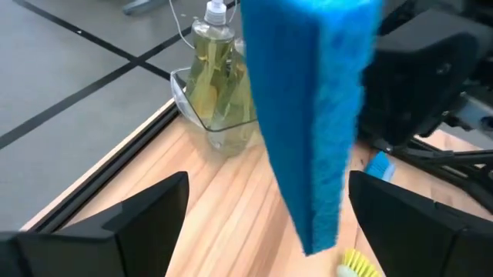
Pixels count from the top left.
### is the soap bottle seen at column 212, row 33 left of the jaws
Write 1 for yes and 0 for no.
1

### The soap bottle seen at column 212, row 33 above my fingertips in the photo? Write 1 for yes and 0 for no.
1.

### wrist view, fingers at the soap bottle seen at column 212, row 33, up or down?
Up.

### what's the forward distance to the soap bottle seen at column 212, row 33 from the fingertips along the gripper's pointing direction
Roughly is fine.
27 cm.

